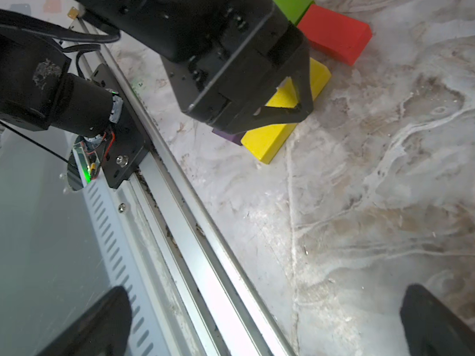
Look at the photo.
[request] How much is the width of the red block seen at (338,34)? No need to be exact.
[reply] 33 mm
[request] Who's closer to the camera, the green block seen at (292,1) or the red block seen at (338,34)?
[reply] the red block
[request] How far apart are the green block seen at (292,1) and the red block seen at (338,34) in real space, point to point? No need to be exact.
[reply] 64 mm
